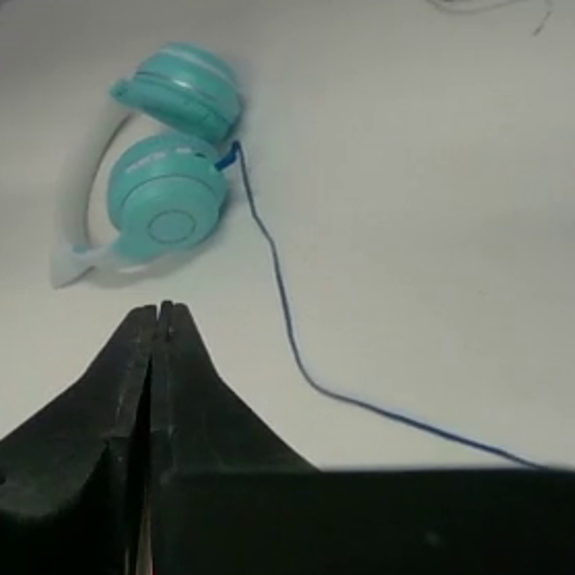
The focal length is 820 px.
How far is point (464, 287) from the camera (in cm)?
45.4
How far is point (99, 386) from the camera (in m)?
0.103
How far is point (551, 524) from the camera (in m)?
0.032
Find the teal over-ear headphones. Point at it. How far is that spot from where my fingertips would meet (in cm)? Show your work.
Where the fingertips would meet: at (161, 321), depth ≈ 14.9 cm
Teal over-ear headphones: at (170, 188), depth ≈ 54.8 cm
Forward = object depth − fingertip depth = 54.8 − 14.9 = 39.9 cm
Right of the fingertips ≈ -0.8 cm
Down from the fingertips ≈ -3.8 cm
Straight-line distance = √(forward² + right² + down²) = √(39.9² + (-0.8)² + (-3.8)²) = 40.1 cm
